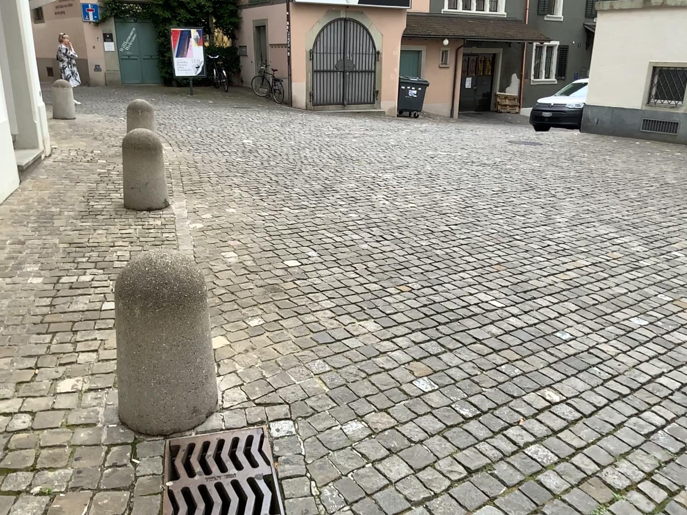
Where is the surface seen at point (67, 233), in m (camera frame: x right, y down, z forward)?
(-2.08, -0.19, 4.38)

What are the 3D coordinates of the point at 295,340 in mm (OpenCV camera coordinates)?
(-222, 432, 2971)

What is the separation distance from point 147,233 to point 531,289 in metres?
2.89

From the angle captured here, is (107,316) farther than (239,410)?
Yes

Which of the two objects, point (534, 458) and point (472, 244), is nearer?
point (534, 458)

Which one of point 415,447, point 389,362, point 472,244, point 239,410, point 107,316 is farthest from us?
point 472,244

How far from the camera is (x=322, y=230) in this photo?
4.89 metres

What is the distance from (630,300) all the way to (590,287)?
0.28 metres

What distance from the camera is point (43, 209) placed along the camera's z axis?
496cm

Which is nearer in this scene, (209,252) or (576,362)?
(576,362)

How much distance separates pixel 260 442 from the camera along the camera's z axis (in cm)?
224

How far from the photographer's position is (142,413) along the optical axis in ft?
7.38

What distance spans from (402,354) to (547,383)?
0.71 m

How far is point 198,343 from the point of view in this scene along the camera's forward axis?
2234 mm

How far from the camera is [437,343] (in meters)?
3.07

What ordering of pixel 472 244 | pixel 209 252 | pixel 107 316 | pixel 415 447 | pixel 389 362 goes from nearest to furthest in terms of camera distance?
pixel 415 447, pixel 389 362, pixel 107 316, pixel 209 252, pixel 472 244

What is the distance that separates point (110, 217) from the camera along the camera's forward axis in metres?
4.80

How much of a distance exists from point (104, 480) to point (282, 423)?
684mm

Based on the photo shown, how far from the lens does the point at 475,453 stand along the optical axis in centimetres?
224

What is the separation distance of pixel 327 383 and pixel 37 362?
1349 millimetres

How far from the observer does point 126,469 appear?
6.66 feet

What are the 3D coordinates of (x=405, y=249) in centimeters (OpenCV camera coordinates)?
(54, -7, 456)

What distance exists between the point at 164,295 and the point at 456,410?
1.34 m
